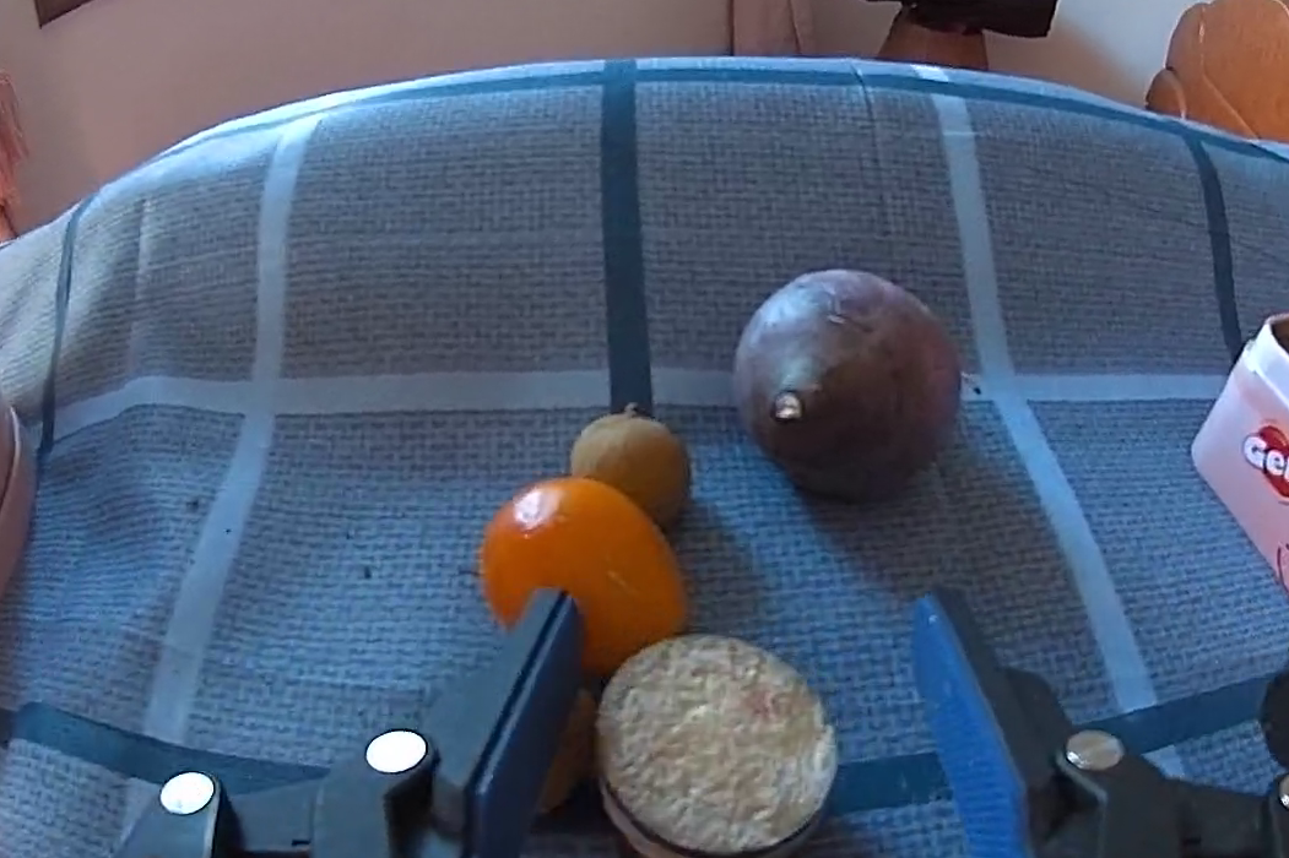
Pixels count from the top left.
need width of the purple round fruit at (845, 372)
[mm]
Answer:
Approx. 50 millimetres.
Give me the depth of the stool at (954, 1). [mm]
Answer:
Approx. 1561 millimetres.
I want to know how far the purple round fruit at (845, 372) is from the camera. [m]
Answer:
Approx. 0.150 metres.
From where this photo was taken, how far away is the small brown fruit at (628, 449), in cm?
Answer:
Approx. 15.8 centimetres.
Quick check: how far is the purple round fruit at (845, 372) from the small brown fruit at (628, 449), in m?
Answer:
Approx. 0.048 metres.
